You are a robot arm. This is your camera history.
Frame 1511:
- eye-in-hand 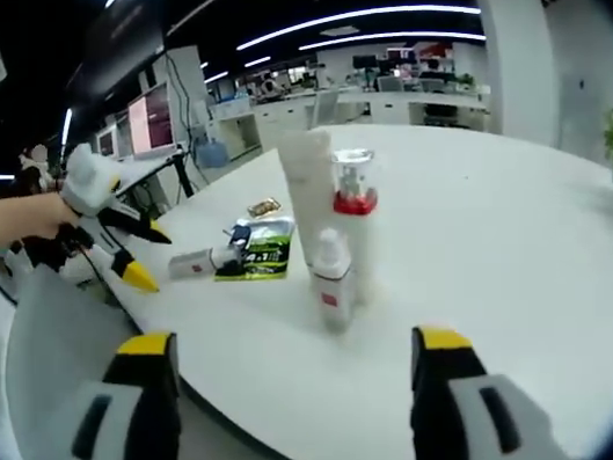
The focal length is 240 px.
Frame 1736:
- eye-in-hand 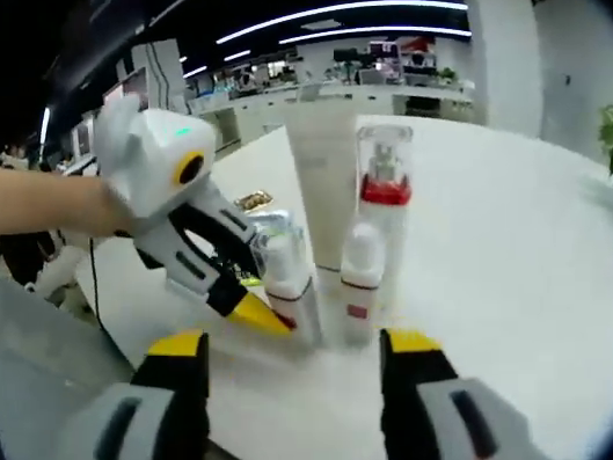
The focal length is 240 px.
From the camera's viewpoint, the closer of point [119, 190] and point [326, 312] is point [119, 190].
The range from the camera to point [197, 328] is 231 millimeters.
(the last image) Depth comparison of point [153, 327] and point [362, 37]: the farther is point [362, 37].
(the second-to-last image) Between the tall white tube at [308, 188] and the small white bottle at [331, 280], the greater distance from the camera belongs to the tall white tube.
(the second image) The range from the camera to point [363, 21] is 3670 millimeters.
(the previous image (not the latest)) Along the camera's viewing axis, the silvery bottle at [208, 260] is 348 millimeters out.
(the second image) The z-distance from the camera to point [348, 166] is 173 millimeters.
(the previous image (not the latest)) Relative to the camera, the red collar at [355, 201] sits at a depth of 208 millimeters.
